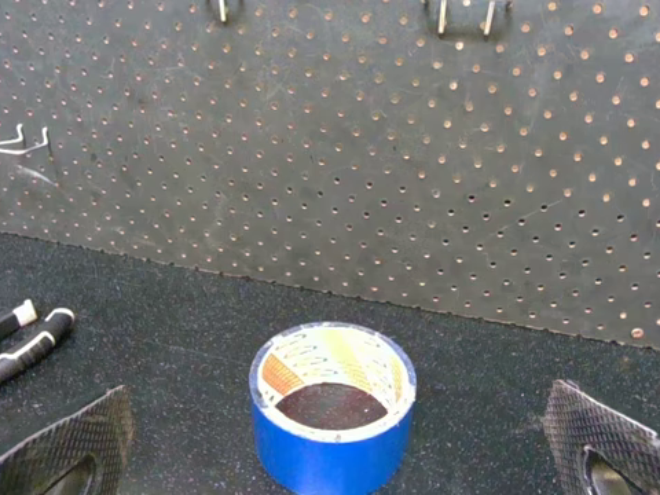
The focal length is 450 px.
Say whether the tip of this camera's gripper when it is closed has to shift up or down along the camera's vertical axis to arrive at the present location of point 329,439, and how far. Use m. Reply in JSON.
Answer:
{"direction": "down", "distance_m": 0.060}

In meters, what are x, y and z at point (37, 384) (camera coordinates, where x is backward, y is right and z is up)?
(-0.302, -0.195, -0.091)

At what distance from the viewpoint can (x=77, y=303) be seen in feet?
1.243

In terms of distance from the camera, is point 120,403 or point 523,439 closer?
point 120,403

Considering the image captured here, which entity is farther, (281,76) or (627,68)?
(281,76)

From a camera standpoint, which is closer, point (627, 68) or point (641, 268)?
point (627, 68)

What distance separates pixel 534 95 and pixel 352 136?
127mm

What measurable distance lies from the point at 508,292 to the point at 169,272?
0.983 feet

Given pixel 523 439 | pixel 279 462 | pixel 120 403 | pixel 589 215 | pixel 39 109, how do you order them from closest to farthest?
pixel 120 403, pixel 279 462, pixel 523 439, pixel 589 215, pixel 39 109

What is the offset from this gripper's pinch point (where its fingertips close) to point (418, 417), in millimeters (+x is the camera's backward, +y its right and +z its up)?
(-188, 55, -78)

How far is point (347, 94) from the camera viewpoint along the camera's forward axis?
327mm

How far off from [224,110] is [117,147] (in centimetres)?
11.3

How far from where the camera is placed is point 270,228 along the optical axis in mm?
391

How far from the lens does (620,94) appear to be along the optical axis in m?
0.280

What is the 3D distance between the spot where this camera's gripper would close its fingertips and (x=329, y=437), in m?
0.129

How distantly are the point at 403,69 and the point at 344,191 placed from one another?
0.101 meters

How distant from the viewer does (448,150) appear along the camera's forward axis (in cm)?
32.4

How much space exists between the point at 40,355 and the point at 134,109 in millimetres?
204

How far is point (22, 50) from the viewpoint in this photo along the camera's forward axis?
382 mm

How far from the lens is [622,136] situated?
0.289 m

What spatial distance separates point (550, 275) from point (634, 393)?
0.320 ft

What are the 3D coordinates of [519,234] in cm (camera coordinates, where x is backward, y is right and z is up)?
(-33.4, 14.2, 1.0)

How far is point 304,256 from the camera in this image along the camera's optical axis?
39.3 centimetres

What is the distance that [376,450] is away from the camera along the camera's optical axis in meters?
0.225

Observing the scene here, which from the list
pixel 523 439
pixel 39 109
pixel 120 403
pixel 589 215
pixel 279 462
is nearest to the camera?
pixel 120 403

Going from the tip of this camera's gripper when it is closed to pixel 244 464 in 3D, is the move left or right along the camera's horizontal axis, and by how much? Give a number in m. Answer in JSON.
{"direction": "left", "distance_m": 0.051}

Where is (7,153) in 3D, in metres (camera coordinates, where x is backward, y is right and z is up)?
(-0.432, -0.306, 0.089)
